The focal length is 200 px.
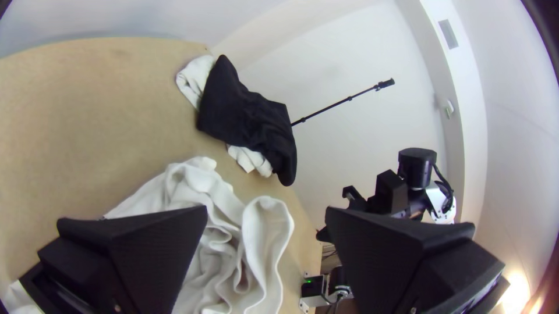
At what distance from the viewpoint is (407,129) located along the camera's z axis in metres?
1.53

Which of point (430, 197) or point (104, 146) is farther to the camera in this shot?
point (430, 197)

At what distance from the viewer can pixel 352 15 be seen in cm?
120.1

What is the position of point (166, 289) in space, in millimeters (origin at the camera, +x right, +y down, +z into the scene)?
(-40, 53, 62)

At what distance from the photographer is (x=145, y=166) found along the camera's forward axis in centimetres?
21.8

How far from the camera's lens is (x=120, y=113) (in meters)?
0.20

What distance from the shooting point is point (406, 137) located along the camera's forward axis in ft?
5.13

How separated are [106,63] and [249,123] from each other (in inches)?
11.20

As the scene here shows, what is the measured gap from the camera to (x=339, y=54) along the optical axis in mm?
1397

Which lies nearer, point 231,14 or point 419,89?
point 231,14

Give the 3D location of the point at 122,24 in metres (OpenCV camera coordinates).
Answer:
(-0.283, -0.270, 0.250)

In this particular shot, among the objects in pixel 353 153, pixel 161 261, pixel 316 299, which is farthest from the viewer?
pixel 353 153

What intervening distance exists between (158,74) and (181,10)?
226 millimetres

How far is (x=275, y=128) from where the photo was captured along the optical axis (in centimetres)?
42.8

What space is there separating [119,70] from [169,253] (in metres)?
0.28

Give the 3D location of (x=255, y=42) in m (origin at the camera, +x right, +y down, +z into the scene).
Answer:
(-0.060, -0.703, 1.045)

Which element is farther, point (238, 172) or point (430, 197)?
point (238, 172)

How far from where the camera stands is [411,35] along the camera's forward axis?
1.13 metres

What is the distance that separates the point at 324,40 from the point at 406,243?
1714 mm

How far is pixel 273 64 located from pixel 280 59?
2.97 inches

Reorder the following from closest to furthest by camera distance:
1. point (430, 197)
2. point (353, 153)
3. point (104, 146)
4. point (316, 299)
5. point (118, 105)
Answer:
point (104, 146) < point (118, 105) < point (430, 197) < point (316, 299) < point (353, 153)

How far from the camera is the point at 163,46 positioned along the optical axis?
31.5 cm

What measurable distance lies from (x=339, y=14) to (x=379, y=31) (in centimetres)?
36.9
